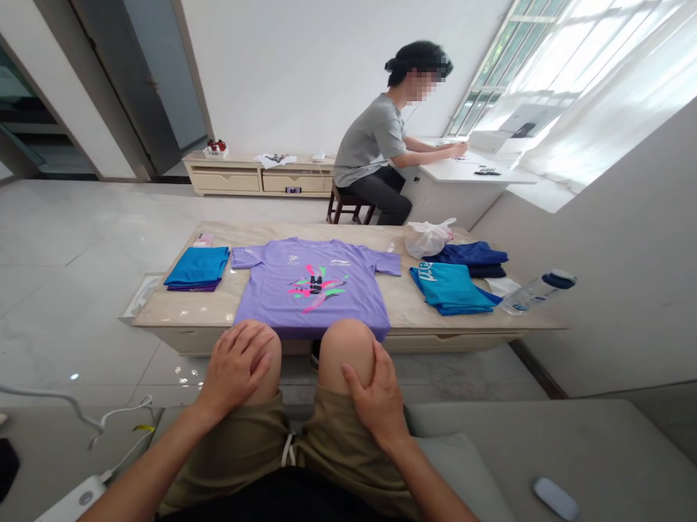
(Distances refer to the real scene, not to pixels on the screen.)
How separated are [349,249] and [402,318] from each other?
0.431m

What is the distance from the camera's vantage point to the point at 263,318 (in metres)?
0.666

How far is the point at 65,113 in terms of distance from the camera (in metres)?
1.724

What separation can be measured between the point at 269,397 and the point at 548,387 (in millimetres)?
1287

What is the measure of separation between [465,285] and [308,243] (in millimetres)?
612

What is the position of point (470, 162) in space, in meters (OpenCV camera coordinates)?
(0.635, -0.707, 1.444)

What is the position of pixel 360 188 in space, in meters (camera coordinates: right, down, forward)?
(0.057, -0.583, 1.476)

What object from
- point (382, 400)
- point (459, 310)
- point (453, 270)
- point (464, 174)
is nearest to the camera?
point (382, 400)

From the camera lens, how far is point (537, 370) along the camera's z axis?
122.1 centimetres

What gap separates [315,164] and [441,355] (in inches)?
81.00

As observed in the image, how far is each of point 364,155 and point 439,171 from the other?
1.413 feet

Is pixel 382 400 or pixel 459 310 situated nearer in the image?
pixel 382 400

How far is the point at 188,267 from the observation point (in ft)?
2.483

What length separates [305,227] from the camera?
1143 millimetres

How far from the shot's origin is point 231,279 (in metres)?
0.774

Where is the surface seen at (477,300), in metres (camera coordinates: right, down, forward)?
(0.400, 0.169, 0.852)

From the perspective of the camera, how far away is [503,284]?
0.953 meters

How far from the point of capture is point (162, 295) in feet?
2.202

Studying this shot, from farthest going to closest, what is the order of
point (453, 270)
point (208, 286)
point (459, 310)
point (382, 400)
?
1. point (453, 270)
2. point (459, 310)
3. point (208, 286)
4. point (382, 400)

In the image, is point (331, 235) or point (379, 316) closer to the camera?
point (379, 316)

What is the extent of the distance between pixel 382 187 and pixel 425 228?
23.86 inches

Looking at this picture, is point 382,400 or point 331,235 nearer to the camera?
point 382,400

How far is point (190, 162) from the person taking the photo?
183.6 cm
